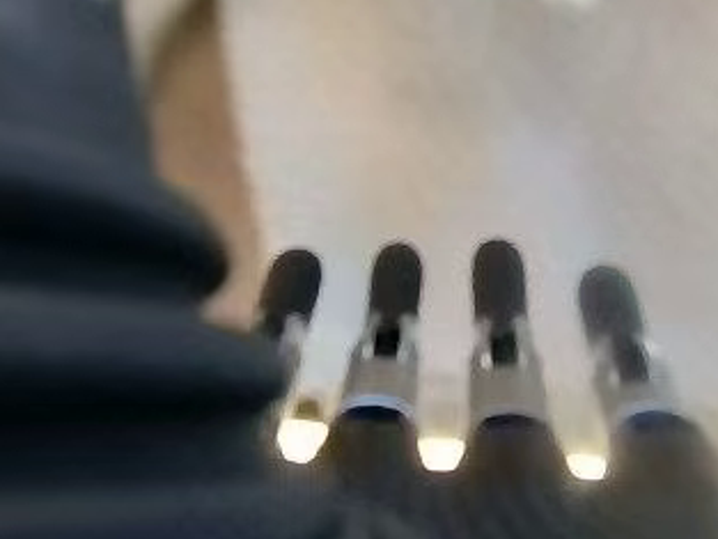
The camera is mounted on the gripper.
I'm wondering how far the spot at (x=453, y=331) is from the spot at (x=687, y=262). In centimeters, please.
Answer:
~10.3 centimetres
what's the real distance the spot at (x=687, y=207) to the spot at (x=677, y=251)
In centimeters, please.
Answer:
~1.9 centimetres
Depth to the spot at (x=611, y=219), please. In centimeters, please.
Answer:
~29.0 centimetres
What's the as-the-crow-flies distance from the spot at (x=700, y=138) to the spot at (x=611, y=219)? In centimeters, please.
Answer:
~4.7 centimetres
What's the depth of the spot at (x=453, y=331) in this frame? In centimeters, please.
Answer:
~31.8 centimetres
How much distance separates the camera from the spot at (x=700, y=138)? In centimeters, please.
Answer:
~27.4 centimetres
